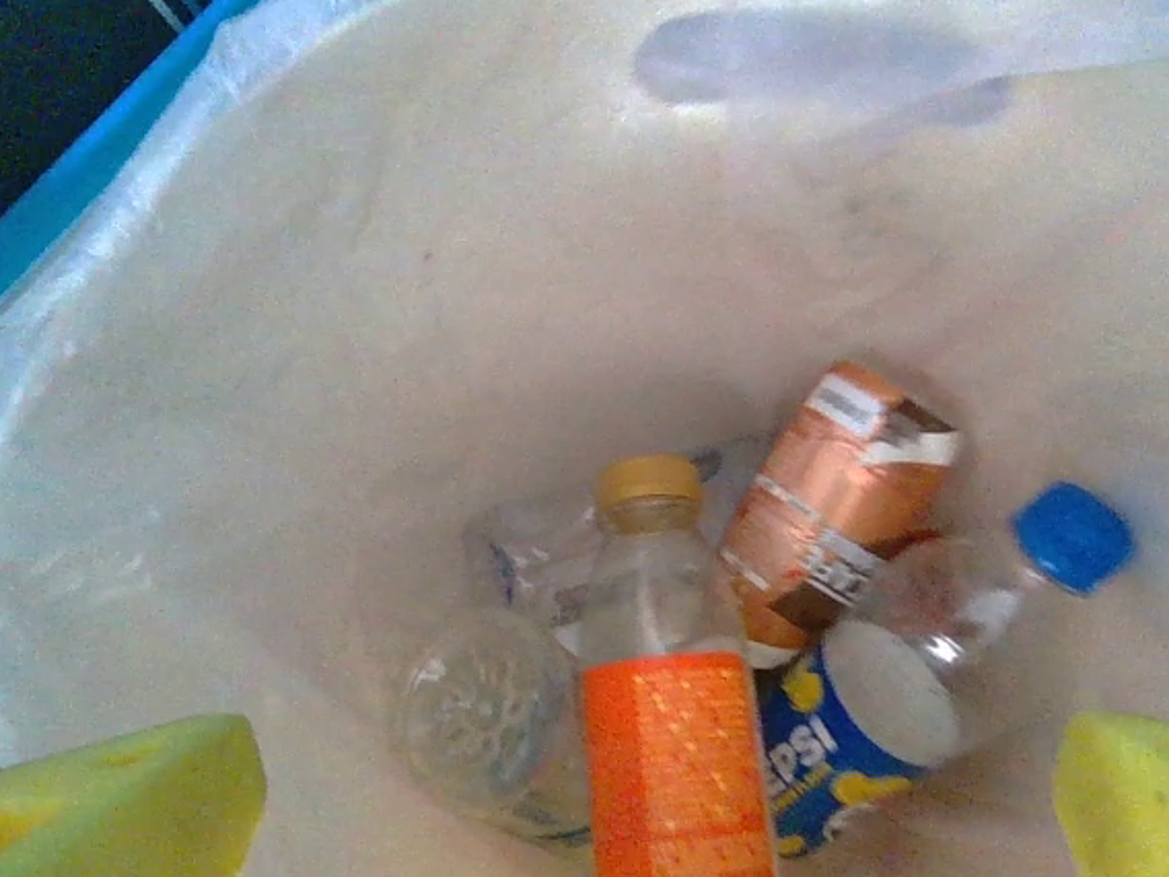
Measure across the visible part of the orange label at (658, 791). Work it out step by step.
Physical span ≈ 5.2 cm
Edges: (591, 797), (761, 784)
Apparent span = √((761 - 591)² + (797 - 784)²) = 170 px
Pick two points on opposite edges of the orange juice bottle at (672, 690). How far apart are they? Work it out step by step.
Physical span ≈ 5.4 cm
Edges: (582, 697), (751, 685)
Apparent span = √((751 - 582)² + (697 - 685)²) = 169 px
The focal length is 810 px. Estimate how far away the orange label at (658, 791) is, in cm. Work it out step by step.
Distance from the camera = focal length × physical span / apparent span = 810 × 5.2 / 170 = 24.8 cm
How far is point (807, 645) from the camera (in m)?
0.296
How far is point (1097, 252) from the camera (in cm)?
19.2
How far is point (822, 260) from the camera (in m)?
0.254
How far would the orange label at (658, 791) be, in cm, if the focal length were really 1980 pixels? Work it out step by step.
Distance from the camera = focal length × physical span / apparent span = 1980 × 5.2 / 170 = 60.6 cm
